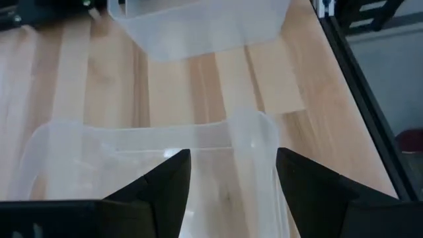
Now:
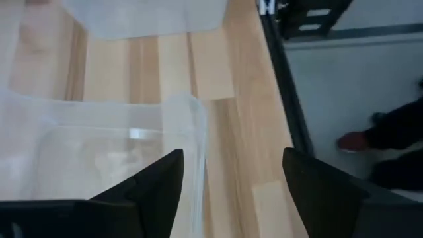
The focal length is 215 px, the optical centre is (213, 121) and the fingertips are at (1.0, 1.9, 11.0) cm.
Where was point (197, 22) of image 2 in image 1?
[254, 33]
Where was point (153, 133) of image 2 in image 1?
[221, 150]
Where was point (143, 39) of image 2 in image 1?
[200, 58]
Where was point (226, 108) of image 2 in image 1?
[297, 119]
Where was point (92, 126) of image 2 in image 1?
[158, 149]
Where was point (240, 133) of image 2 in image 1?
[317, 145]
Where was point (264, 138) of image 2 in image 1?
[344, 148]
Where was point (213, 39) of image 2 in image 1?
[272, 49]
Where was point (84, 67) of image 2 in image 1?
[146, 91]
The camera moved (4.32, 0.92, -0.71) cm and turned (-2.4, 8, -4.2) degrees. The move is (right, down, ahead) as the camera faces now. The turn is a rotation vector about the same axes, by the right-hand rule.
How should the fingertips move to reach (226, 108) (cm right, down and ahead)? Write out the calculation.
Same point in image 1: (297, 119)
Lens distortion: small
With the camera's turn undone = (297, 119) rotated by (2.4, -8, 4.2) degrees = (264, 115)
Disparity in x = 264 - 226 = 38 px
Pixels from centre = 264 - 213 = 51 px
Depth = (focal length * move right - pixels from centre * move ahead) / disparity = (215 * 4.32 - 51 * (-0.71)) / 38 = (928.8 - (-36.21)) / 38 = 965.01 / 38 = 25.4 cm
Right of the camera = (x - centre x) * depth / focal length = (226 - 213) * 25.4 / 215 = 1.5 cm
Down from the camera = (y - centre y) * depth / focal length = (108 - 121) * 25.4 / 215 = -1.5 cm
From the fingertips = (right, down, depth) - fingertips = (1.5, -1.5, 25.4) - (1.0, 1.9, 11.0) = (0.5, -3.4, 14.4) cm
Between the fingers? no
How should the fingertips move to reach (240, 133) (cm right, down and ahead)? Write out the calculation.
Same point in image 1: (317, 145)
Lens distortion: small
With the camera's turn undone = (317, 145) rotated by (2.4, -8, 4.2) degrees = (280, 141)
Disparity in x = 280 - 240 = 40 px
Pixels from centre = 280 - 213 = 67 px
Depth = (focal length * move right - pixels from centre * move ahead) / disparity = (215 * 4.32 - 67 * (-0.71)) / 40 = (928.8 - (-47.57)) / 40 = 976.37 / 40 = 24.4 cm
Right of the camera = (x - centre x) * depth / focal length = (240 - 213) * 24.4 / 215 = 3.1 cm
Down from the camera = (y - centre y) * depth / focal length = (133 - 121) * 24.4 / 215 = 1.4 cm
From the fingertips = (right, down, depth) - fingertips = (3.1, 1.4, 24.4) - (1.0, 1.9, 11.0) = (2.1, -0.5, 13.4) cm
Between the fingers? no
